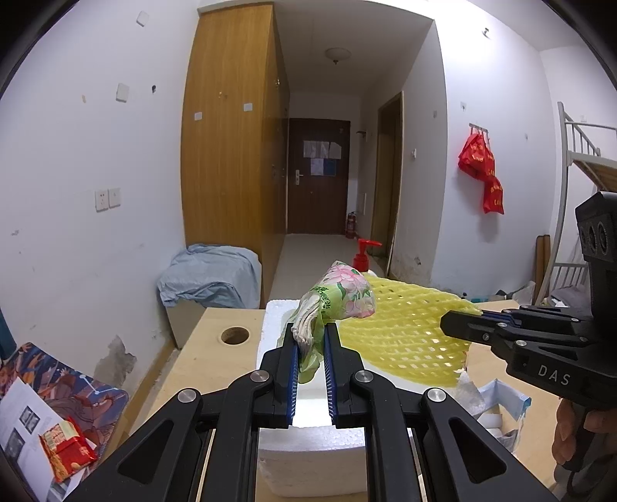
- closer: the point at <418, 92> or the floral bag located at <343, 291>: the floral bag located at <343, 291>
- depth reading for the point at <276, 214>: 2.53 metres
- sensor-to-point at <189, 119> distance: 1.26 metres
